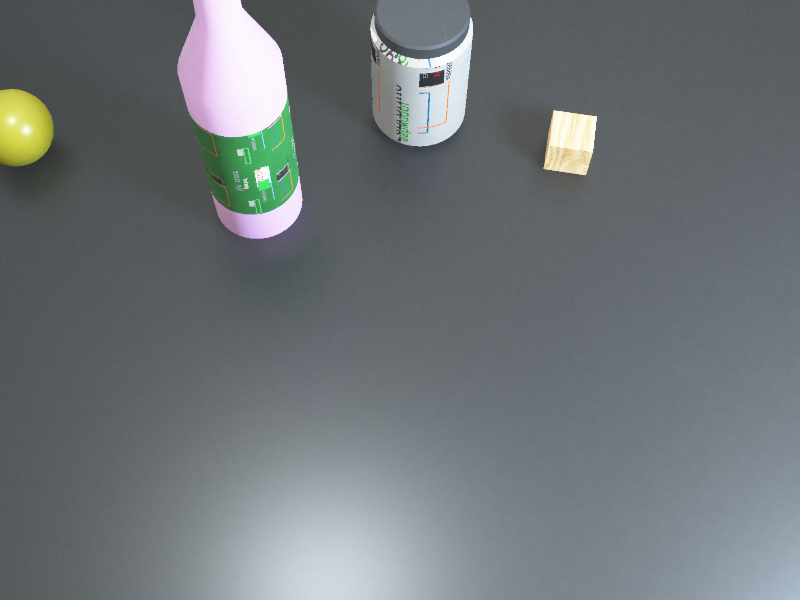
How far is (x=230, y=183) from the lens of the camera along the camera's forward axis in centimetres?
83.3

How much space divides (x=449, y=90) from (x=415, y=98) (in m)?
0.030

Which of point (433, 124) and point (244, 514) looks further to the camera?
point (433, 124)

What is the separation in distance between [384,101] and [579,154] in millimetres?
175

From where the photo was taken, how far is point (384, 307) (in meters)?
0.880

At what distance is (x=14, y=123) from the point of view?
888 mm

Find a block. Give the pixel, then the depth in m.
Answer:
[570, 142], 0.910 m

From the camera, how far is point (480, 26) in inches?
40.02

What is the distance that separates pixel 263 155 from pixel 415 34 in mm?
158

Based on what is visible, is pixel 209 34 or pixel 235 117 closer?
pixel 209 34

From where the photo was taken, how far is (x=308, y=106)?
97.2 cm

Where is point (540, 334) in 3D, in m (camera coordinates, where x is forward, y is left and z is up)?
(0.870, -0.116, -0.029)

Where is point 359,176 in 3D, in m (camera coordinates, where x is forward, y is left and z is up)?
(0.938, 0.036, 0.110)

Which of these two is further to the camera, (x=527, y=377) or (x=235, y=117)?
(x=527, y=377)

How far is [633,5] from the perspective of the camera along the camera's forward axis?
1.030 metres

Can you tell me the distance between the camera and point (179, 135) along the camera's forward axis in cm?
95.7

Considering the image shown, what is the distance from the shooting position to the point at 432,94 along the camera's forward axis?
881 mm

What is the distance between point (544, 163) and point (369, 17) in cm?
23.5
